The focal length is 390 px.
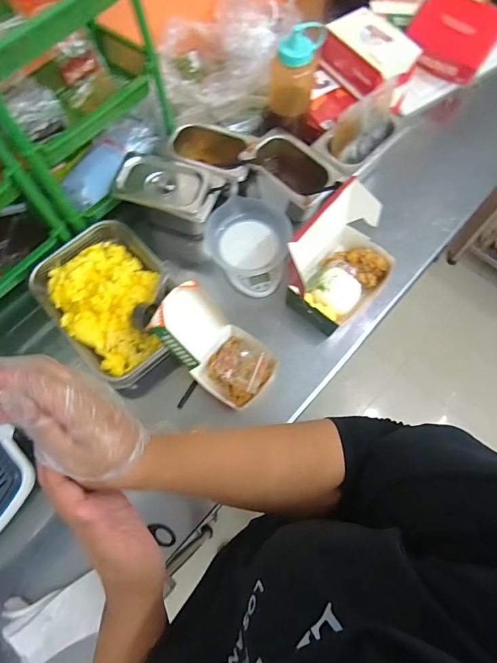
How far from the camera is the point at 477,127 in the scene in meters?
0.909

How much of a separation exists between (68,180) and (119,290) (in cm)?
31.6

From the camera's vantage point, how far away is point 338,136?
0.731 metres

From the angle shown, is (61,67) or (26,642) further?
(61,67)

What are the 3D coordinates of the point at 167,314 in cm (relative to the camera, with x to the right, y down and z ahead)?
(-12.2, -2.3, 58.1)

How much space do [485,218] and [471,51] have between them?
0.801 metres

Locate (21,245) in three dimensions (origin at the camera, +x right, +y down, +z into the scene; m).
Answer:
(-0.458, -0.170, 0.787)

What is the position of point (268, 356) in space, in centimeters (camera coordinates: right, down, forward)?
(3.4, 4.4, 65.8)

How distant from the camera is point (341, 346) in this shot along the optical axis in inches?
28.49

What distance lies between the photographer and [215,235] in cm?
74.5

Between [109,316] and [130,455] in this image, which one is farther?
[109,316]

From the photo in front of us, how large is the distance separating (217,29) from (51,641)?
3.972 feet

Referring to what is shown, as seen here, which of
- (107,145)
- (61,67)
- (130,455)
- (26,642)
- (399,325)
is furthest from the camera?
(399,325)

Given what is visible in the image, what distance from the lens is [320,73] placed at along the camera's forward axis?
900 millimetres

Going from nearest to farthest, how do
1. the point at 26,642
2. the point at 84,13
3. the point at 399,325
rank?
the point at 26,642 → the point at 84,13 → the point at 399,325

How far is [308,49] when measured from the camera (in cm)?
69.9

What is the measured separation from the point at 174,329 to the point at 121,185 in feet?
1.098

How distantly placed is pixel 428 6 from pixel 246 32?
40.7cm

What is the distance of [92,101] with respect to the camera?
27.32 inches

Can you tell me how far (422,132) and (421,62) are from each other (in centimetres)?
17.0

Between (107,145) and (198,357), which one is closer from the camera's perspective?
(198,357)

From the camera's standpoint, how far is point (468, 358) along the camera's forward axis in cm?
186.3

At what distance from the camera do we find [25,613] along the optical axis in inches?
20.65
